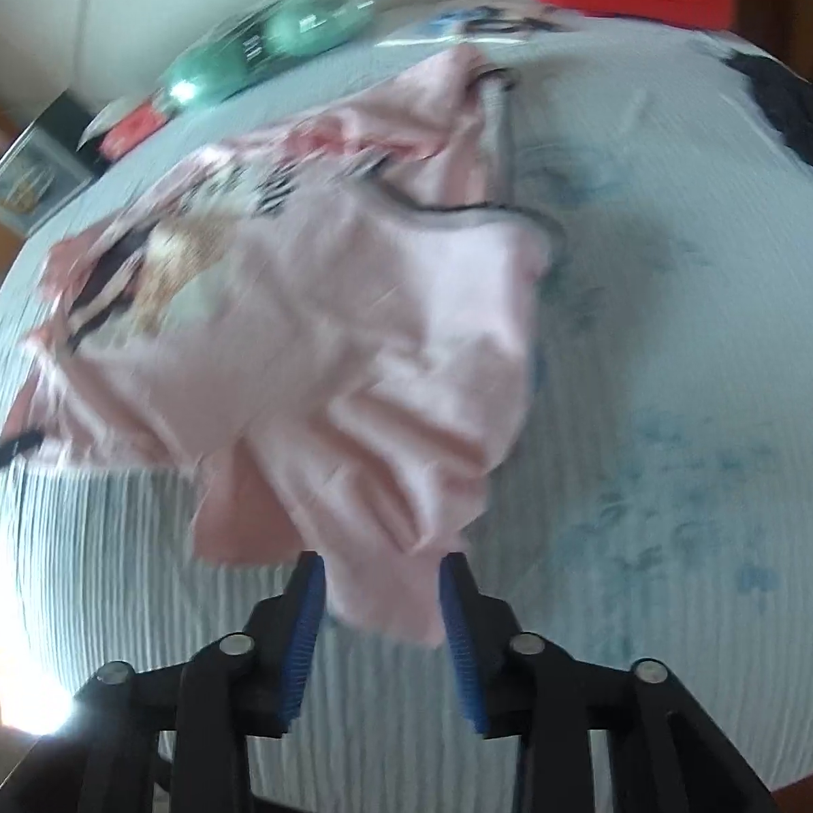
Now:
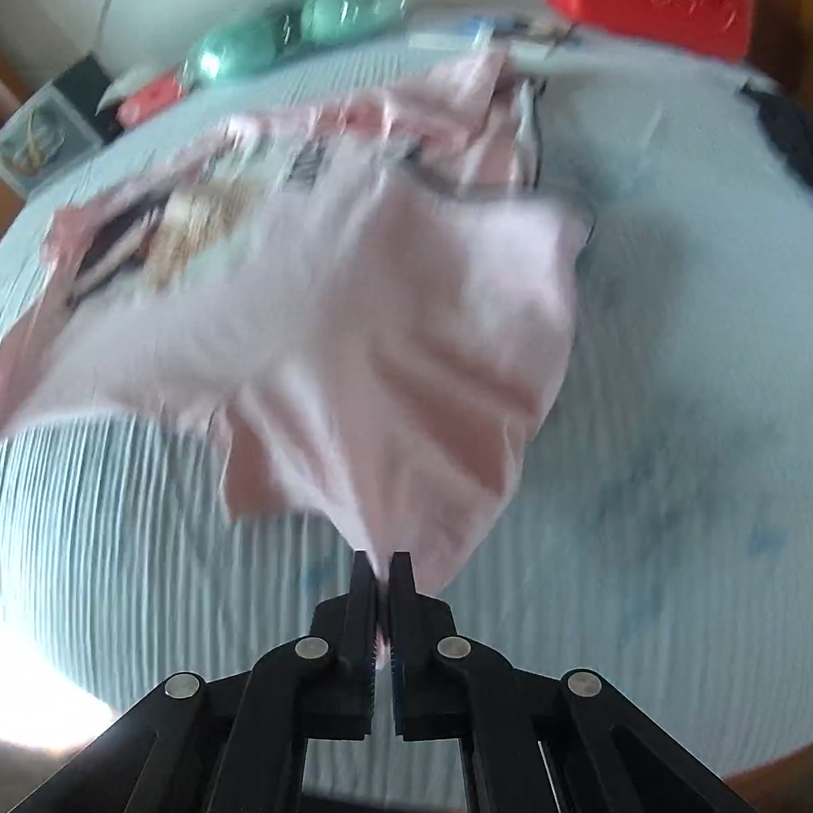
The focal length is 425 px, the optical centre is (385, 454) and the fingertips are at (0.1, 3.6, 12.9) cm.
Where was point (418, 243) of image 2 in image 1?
[385, 268]
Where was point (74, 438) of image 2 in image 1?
[79, 483]
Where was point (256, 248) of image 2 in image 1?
[232, 282]
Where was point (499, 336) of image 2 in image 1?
[457, 371]
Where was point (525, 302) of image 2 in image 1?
[484, 331]
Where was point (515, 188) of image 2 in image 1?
[479, 200]
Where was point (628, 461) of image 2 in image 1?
[598, 502]
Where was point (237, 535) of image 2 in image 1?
[221, 581]
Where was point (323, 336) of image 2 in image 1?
[296, 374]
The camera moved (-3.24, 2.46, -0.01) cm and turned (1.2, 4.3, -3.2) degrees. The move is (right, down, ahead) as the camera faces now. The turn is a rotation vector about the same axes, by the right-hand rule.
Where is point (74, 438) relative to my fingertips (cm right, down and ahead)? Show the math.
In image 1: (79, 483)
Lens distortion: too large to triangulate
Depth ≈ 24.9 cm
Right of the camera ≈ -22.7 cm
Down from the camera ≈ -1.1 cm
Offset = (right, down, depth) - fingertips = (-22.7, -1.1, 24.9) - (0.1, 3.6, 12.9) = (-22.8, -4.7, 12.0) cm
Between the fingers? no
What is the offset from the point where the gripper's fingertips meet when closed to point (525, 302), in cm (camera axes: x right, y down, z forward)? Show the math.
In image 1: (484, 331)
Lens distortion: too large to triangulate
Depth ≈ 17.8 cm
Right of the camera ≈ 6.4 cm
Down from the camera ≈ -7.0 cm
Offset = (right, down, depth) - fingertips = (6.4, -7.0, 17.8) - (0.1, 3.6, 12.9) = (6.3, -10.6, 4.9) cm
Between the fingers? no
